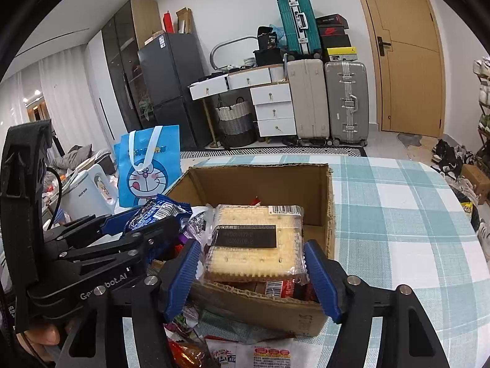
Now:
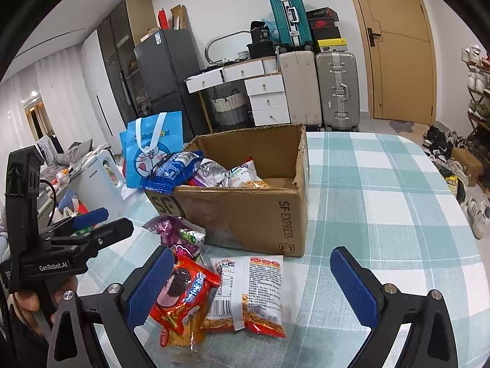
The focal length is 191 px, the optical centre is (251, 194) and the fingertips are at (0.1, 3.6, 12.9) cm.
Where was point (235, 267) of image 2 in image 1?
[236, 364]
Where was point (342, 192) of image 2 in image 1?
[365, 245]
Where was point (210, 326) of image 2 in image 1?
out of view
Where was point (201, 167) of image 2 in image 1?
[192, 220]
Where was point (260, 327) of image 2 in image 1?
out of view
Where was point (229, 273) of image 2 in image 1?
out of view
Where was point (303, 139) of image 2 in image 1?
[330, 187]
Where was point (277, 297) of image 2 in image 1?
out of view
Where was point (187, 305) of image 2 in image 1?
out of view
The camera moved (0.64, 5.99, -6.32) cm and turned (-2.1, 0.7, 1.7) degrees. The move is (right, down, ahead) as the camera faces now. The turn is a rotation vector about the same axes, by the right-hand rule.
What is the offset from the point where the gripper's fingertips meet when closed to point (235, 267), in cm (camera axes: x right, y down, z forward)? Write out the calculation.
Match in image 1: (236, 364)
Lens distortion: too large to triangulate
Depth ≈ 17.3 cm
Right of the camera ≈ -1.6 cm
Down from the camera ≈ 7.0 cm
Offset = (right, down, depth) - fingertips = (-1.6, 7.0, 17.3) - (0.1, 3.6, 12.9) = (-1.7, 3.4, 4.4) cm
Is that point where the fingertips would close? no
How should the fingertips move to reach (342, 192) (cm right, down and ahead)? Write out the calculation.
Match in image 1: (365, 245)
Lens distortion: too large to triangulate
Depth ≈ 28.7 cm
Right of the camera ≈ 14.9 cm
Down from the camera ≈ -0.3 cm
Offset = (right, down, depth) - fingertips = (14.9, -0.3, 28.7) - (0.1, 3.6, 12.9) = (14.8, -3.9, 15.8) cm
Is that point where the fingertips would close? no
